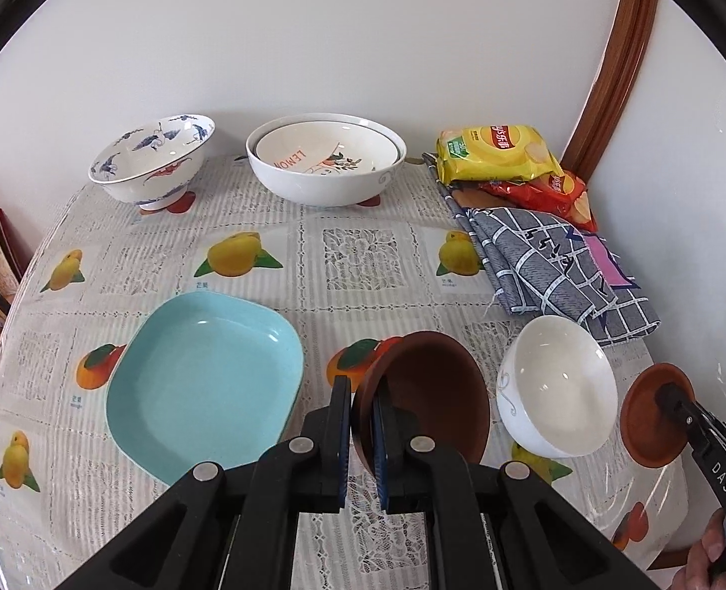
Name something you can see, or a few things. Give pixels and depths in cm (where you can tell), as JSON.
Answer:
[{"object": "brown saucer", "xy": [439, 394], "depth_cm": 13.0}, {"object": "blue-patterned bowl", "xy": [151, 162], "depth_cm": 34.6}, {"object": "folded checked cloth", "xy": [559, 269]}]

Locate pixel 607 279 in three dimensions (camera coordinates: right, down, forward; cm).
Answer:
(33.3, -2.5, 32.3)

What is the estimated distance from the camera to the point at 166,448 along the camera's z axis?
0.170 m

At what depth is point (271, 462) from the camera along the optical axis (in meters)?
0.066

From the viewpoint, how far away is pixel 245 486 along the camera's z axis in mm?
62

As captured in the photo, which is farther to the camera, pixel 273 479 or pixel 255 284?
pixel 255 284

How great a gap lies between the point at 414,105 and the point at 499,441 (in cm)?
47.9

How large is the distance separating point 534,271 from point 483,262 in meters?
0.073

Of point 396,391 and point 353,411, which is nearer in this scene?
point 353,411

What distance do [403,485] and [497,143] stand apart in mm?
450

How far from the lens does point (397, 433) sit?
0.080m

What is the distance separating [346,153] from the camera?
0.413 metres

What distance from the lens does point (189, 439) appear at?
0.179 metres

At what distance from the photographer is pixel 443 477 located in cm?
6.1

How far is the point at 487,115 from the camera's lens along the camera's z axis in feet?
1.482

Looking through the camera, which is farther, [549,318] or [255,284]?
[255,284]

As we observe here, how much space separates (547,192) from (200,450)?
20.41 inches

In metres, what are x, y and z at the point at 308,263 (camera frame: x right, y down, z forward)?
(-0.054, -0.032, 0.303)
